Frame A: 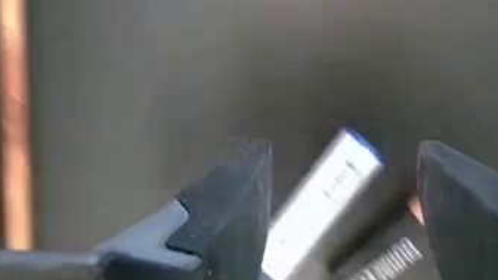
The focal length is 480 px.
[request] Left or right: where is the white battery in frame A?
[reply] right
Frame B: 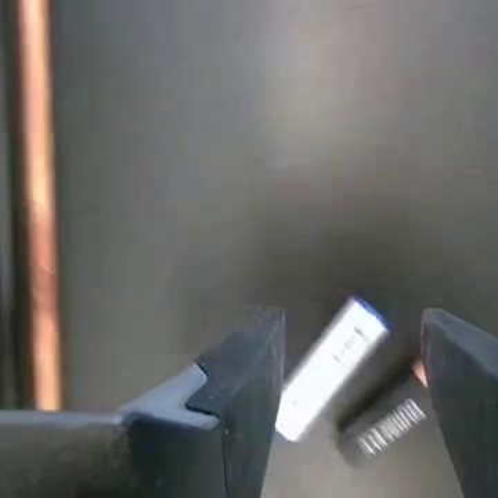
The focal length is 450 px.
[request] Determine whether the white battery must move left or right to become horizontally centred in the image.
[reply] left
